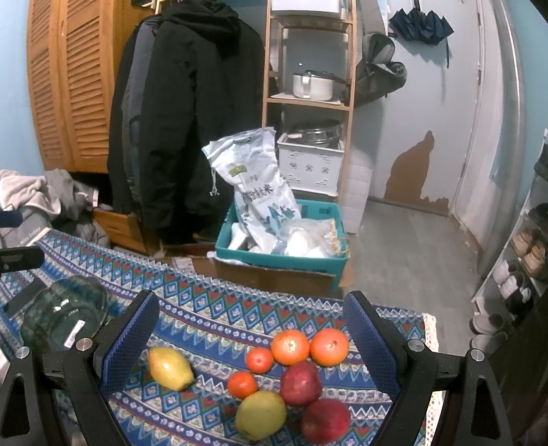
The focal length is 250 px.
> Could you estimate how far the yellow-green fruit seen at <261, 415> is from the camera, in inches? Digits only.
10.0
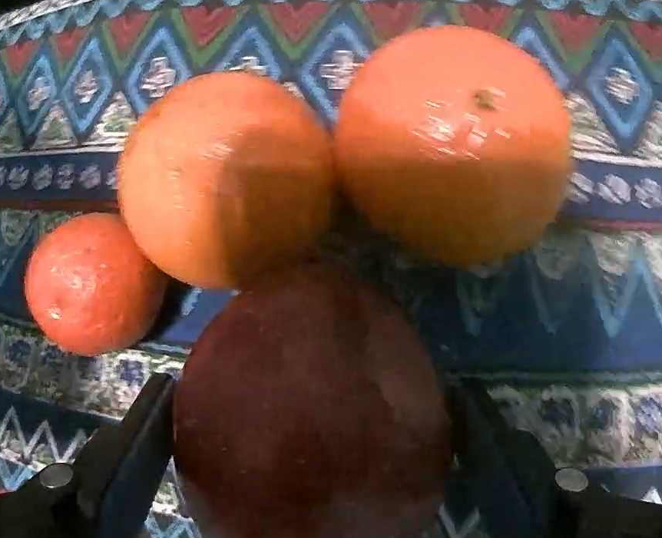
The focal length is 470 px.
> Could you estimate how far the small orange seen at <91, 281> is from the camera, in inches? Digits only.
4.8
